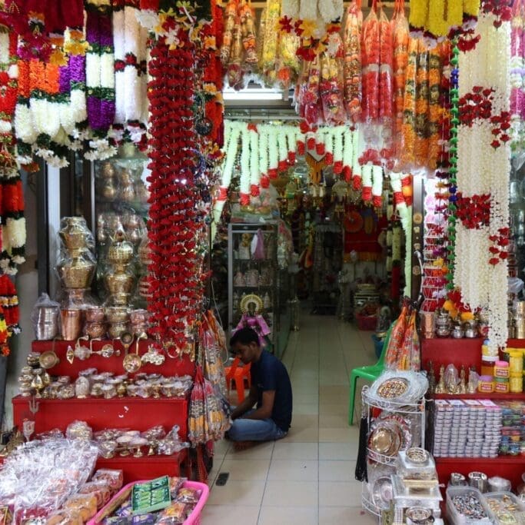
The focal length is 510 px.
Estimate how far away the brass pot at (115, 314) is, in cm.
327.1
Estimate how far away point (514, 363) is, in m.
3.268
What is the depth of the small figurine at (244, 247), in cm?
691.0
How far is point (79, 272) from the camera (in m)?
3.451
